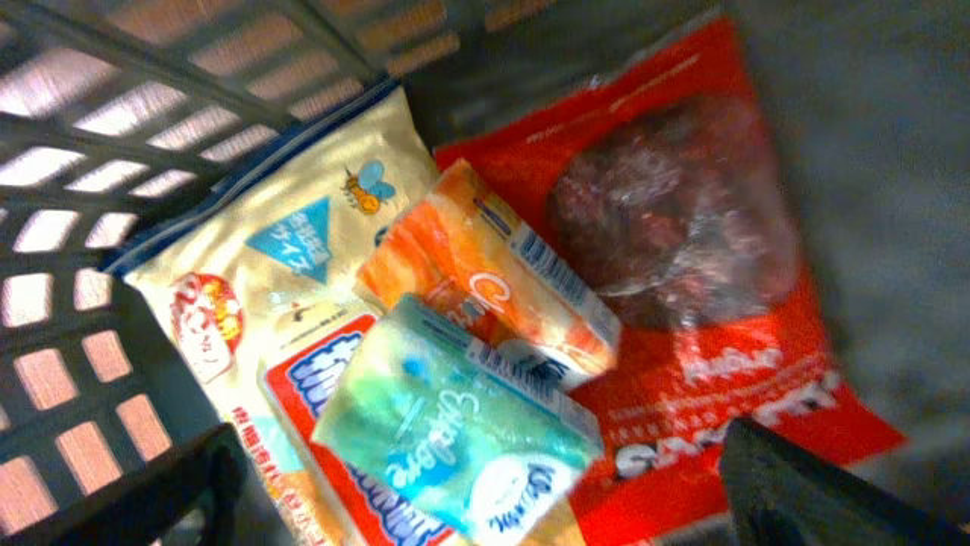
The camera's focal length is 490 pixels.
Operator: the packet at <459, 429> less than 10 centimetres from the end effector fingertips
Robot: yep
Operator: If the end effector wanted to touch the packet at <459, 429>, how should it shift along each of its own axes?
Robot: left by 0.7 centimetres, down by 3.1 centimetres and forward by 3.7 centimetres
